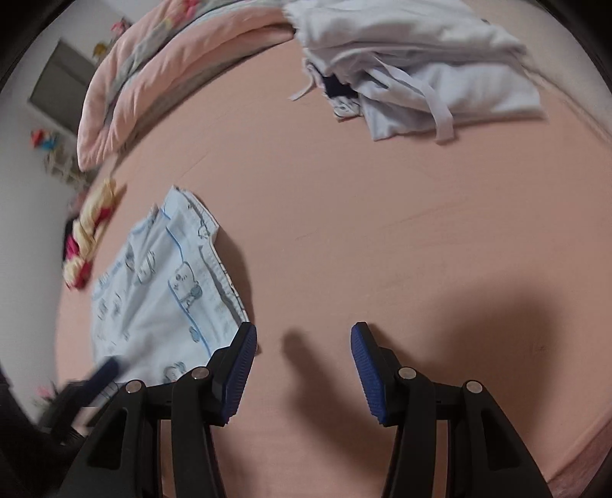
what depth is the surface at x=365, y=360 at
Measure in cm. 9.1 cm
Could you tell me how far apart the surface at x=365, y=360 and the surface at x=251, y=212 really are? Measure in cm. 15.1 cm
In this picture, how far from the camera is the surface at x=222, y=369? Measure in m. 0.079 m
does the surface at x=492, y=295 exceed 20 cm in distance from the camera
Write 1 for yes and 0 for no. 0
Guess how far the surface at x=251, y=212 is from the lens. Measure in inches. 7.6 in
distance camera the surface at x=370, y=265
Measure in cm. 13.7 cm
